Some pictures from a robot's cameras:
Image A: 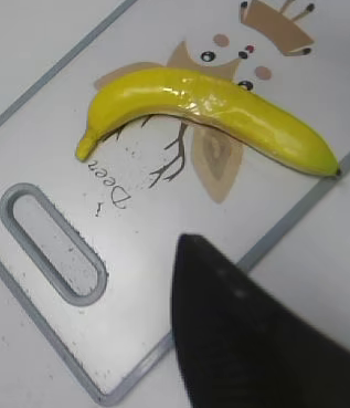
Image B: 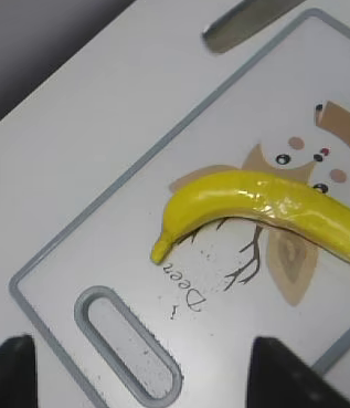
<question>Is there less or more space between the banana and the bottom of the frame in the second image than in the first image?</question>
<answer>less</answer>
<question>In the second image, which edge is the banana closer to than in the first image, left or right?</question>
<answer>right</answer>
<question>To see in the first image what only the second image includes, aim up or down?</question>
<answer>up</answer>
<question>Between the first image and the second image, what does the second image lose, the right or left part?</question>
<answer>right</answer>
